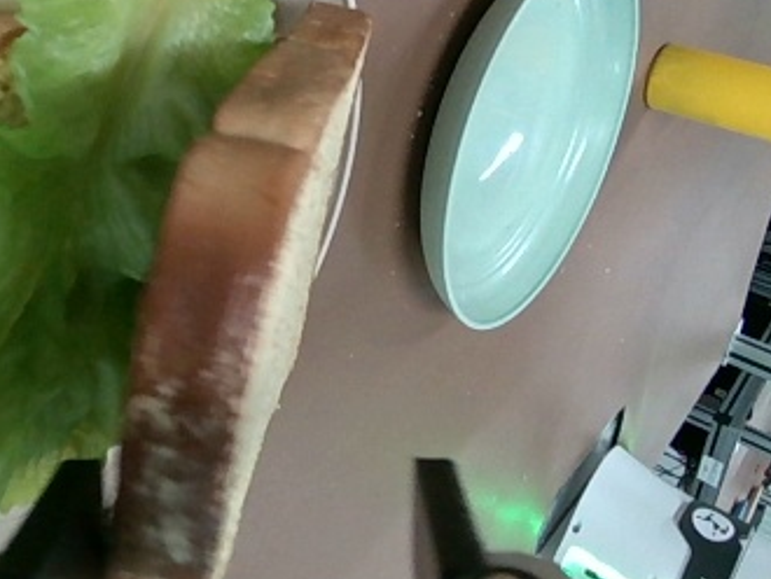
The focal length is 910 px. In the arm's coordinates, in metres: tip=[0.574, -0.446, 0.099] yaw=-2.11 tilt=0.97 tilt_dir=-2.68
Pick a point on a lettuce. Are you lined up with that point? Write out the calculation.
Lettuce: at (5, 267)
Where the gripper would land if it went straight down: (23, 340)
Error right in the image ~ 0.000 m
Error up in the image ~ 0.022 m
Image right, in the arm's axes = (cos(yaw), sin(yaw)) = (cos(-2.11), sin(-2.11)) = (-0.513, -0.858)
Image up, in the arm's axes = (-sin(yaw), cos(yaw)) = (0.858, -0.513)
Move = error right * image right + error up * image up = 0.000 * (-0.513, -0.858) + 0.022 * (0.858, -0.513) = (0.019, -0.011) m
Target = tip + move = (0.574, -0.446) + (0.019, -0.011) = (0.593, -0.457) m
Distance to move = sqrt(0.019**2 + (-0.011)**2) = 0.022 m
Lined up (within 0.02 m)? 0.022 >= 0.02, so no
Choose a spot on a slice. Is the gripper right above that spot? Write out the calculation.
Slice: at (253, 185)
Where the gripper would land if it went straight down: (23, 340)
Error right in the image ~ 0.005 m
Error up in the image ~ 0.066 m
Image right, in the arm's axes = (cos(yaw), sin(yaw)) = (cos(-2.11), sin(-2.11)) = (-0.513, -0.858)
Image up, in the arm's axes = (-sin(yaw), cos(yaw)) = (0.858, -0.513)
Move = error right * image right + error up * image up = 0.005 * (-0.513, -0.858) + 0.066 * (0.858, -0.513) = (0.054, -0.038) m
Target = tip + move = (0.574, -0.446) + (0.054, -0.038) = (0.628, -0.484) m
Distance to move = sqrt(0.054**2 + (-0.038)**2) = 0.066 m
Lined up (within 0.02 m)? 0.066 >= 0.02, so no
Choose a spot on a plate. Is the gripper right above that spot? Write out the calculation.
Plate: at (533, 103)
Where the gripper would land if it went straight down: (23, 340)
Error right in the image ~ 0.321 m
Error up in the image ~ -0.084 m (measured in the arm's xy plane; from this camera angle, the point appears above the landing spot)
Image right, in the arm's axes = (cos(yaw), sin(yaw)) = (cos(-2.11), sin(-2.11)) = (-0.513, -0.858)
Image up, in the arm's axes = (-sin(yaw), cos(yaw)) = (0.858, -0.513)
Move = error right * image right + error up * image up = 0.321 * (-0.513, -0.858) + (-0.084) * (0.858, -0.513) = (-0.237, -0.232) m
Target = tip + move = (0.574, -0.446) + (-0.237, -0.232) = (0.337, -0.678) m
Distance to move = sqrt((-0.237)**2 + (-0.232)**2) = 0.332 m
Lined up (within 0.02 m)? 0.332 >= 0.02, so no
